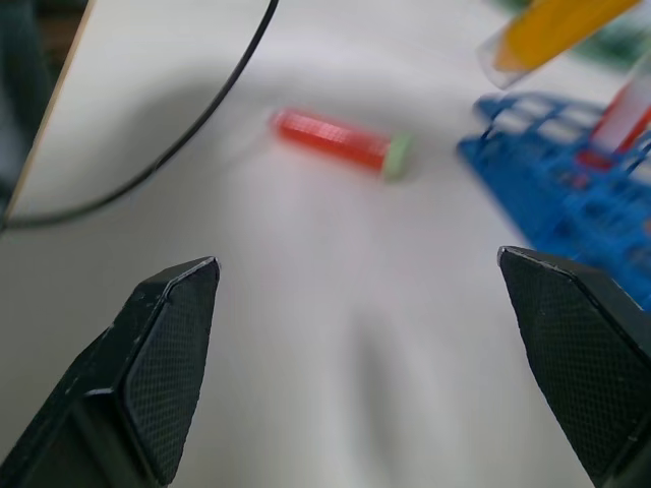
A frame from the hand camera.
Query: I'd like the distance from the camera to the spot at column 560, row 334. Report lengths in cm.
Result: Approximately 7.5 cm
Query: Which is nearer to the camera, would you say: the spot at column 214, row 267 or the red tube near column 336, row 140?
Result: The spot at column 214, row 267
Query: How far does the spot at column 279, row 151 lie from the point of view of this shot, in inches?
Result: Approximately 11.9 in
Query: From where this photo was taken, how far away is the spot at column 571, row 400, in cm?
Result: Approximately 7.2 cm
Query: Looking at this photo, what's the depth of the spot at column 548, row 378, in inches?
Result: Approximately 3.2 in
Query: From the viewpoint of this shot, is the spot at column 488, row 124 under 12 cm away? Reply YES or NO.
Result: NO
